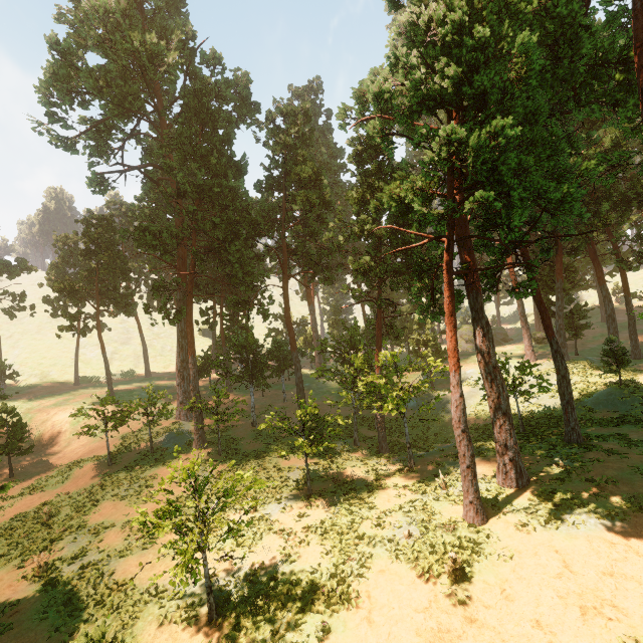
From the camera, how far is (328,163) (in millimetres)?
42906

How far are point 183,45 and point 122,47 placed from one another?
17.8 ft

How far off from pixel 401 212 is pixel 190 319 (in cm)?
1962

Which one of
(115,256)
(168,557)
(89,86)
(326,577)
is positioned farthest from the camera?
(115,256)

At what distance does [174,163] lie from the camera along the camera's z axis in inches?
1036

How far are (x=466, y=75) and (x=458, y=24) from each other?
181 cm

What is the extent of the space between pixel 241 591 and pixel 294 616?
2442 millimetres

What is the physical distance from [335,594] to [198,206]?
30.3 metres

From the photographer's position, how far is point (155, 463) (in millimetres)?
23984

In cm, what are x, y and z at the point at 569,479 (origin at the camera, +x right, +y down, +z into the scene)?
(1080, 690, 1402)

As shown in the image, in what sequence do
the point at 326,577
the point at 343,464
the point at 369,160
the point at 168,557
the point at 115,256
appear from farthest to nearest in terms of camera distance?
the point at 115,256 > the point at 369,160 > the point at 343,464 > the point at 168,557 > the point at 326,577

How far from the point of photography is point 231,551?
13859mm

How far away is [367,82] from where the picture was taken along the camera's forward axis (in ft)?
39.2

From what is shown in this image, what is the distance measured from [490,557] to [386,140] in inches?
625

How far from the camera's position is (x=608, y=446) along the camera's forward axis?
1620 cm

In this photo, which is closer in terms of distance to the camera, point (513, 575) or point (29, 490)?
point (513, 575)

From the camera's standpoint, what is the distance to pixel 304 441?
54.8 feet

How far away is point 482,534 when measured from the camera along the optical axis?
1237 centimetres

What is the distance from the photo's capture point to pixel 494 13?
11812 mm

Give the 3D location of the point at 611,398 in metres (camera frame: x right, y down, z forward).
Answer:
(20.33, 5.39, 22.55)

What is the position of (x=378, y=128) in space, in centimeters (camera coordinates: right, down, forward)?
(220, -751, 1248)

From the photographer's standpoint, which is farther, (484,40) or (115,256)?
(115,256)

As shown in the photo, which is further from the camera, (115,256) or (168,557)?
(115,256)
